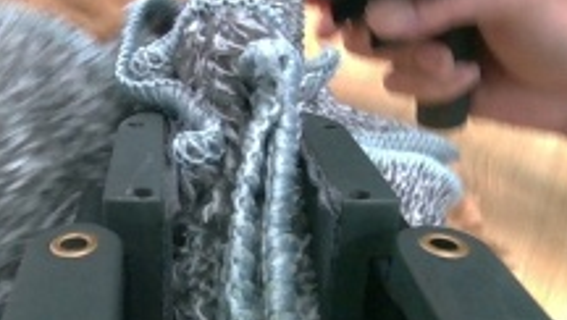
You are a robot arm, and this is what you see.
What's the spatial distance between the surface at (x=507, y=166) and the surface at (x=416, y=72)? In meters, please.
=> About 0.139 m.
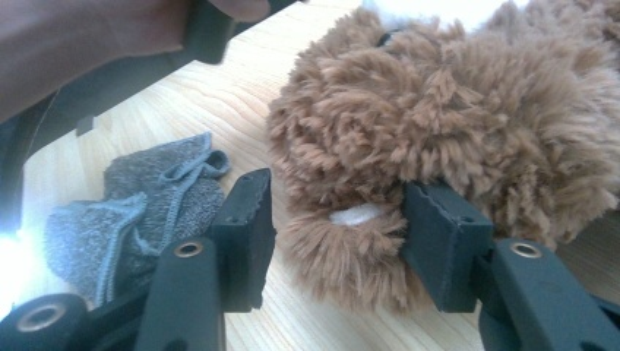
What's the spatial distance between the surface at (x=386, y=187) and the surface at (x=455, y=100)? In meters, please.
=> About 0.031 m.
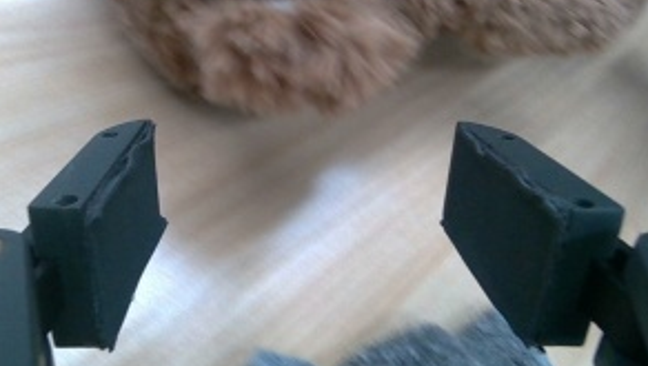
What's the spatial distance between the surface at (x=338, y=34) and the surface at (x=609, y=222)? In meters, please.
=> About 0.103 m.
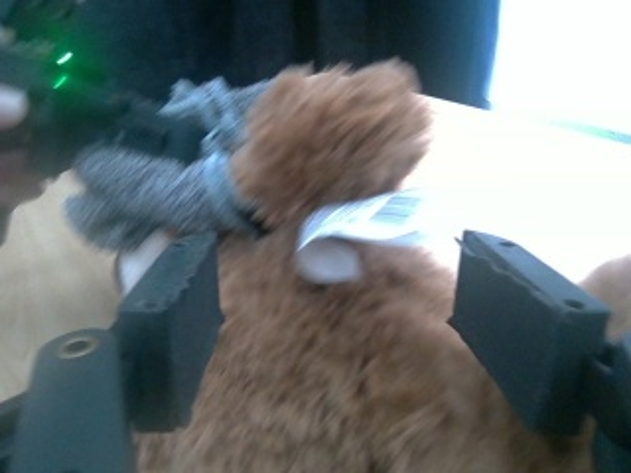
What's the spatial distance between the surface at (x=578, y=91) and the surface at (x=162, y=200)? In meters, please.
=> About 1.882 m.
